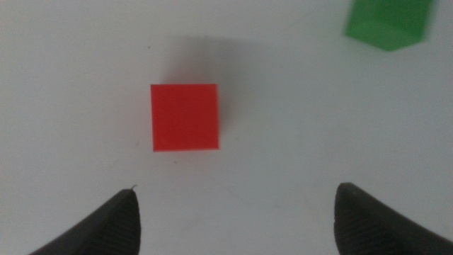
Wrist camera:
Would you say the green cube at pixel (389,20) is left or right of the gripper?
right
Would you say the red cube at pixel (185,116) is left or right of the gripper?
left
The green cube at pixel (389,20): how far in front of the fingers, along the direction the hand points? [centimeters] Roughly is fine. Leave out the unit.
17
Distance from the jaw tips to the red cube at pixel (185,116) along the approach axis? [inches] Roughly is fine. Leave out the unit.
5
